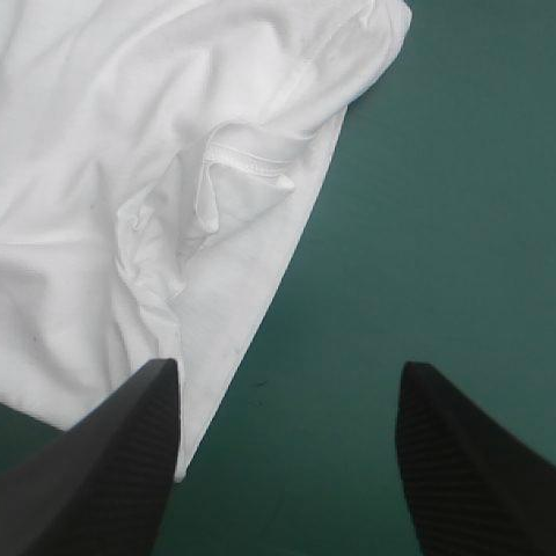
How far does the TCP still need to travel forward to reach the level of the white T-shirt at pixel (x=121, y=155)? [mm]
about 180 millimeters
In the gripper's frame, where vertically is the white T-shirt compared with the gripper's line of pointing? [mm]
17 millimeters up
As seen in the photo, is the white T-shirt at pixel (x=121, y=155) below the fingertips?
no
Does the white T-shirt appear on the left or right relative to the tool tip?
left
